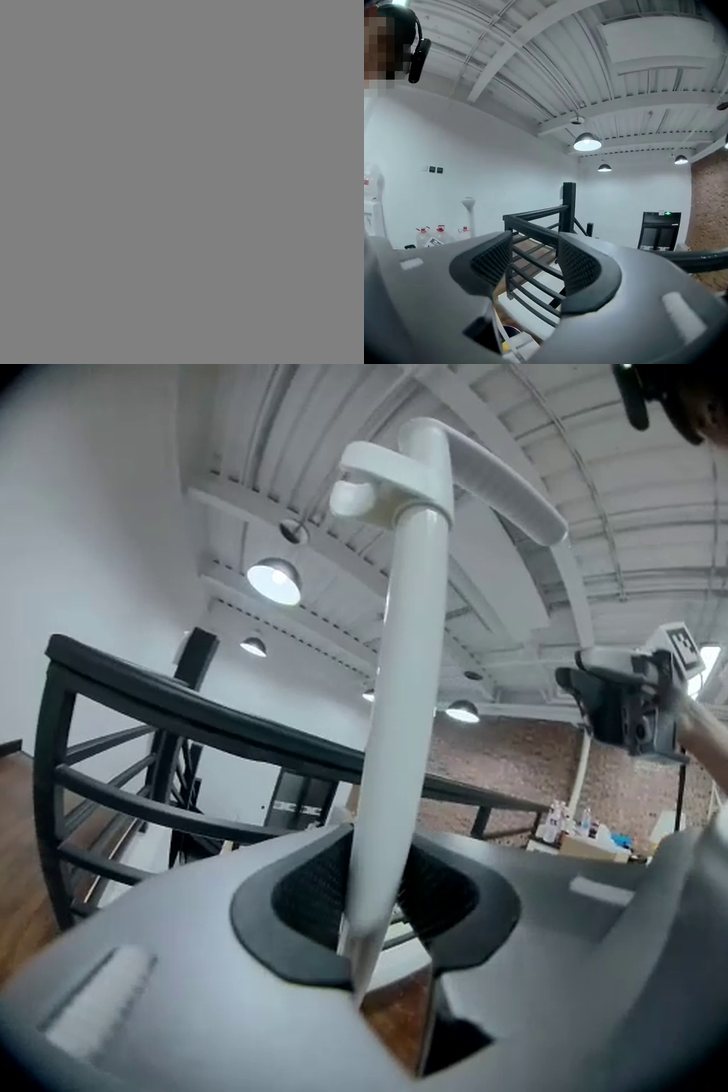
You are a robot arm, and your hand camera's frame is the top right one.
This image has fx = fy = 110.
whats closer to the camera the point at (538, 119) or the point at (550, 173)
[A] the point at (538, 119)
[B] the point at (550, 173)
A
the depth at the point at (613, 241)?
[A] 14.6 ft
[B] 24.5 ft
A
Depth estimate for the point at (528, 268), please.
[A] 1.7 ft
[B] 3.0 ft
B
